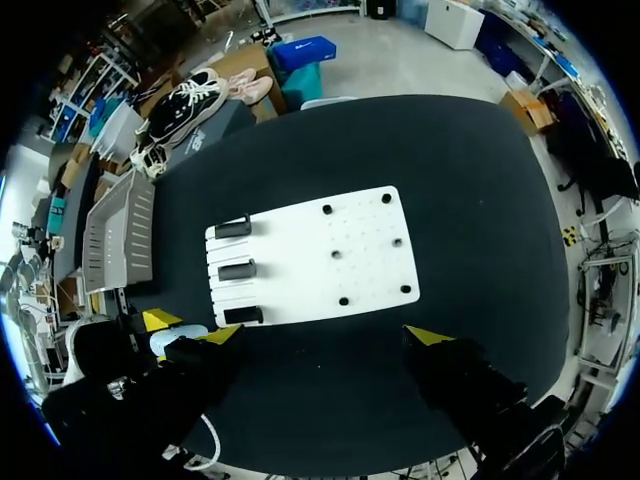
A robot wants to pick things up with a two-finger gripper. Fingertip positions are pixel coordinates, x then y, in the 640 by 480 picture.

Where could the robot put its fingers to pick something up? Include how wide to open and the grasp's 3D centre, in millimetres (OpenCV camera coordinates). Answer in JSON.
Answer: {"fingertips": [[241, 256], [245, 286]], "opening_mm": 43, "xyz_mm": [-113, 28, 280]}

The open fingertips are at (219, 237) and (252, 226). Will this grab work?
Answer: No

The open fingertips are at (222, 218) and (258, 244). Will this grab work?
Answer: No

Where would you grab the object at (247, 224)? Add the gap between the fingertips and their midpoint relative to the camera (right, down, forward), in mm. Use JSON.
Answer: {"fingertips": [[238, 217], [240, 244]], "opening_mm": 42, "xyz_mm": [-123, -29, 288]}

